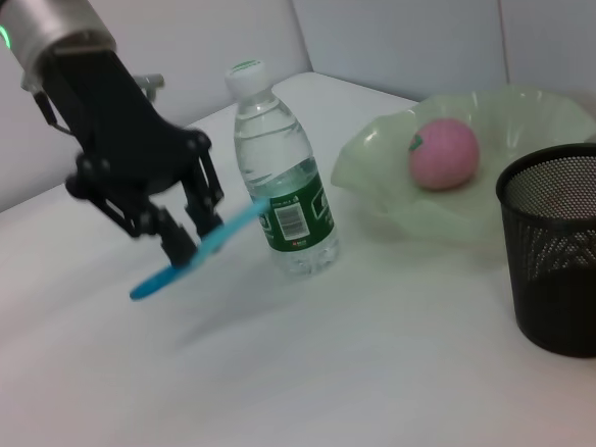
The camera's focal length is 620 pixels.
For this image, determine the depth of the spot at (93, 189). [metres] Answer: 0.395 metres
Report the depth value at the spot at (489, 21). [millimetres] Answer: 601 millimetres
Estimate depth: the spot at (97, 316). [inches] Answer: 22.3 inches
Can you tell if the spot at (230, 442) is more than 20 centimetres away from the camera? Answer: Yes
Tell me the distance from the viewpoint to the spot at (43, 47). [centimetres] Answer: 38.5 centimetres
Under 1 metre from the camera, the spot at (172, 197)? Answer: Yes
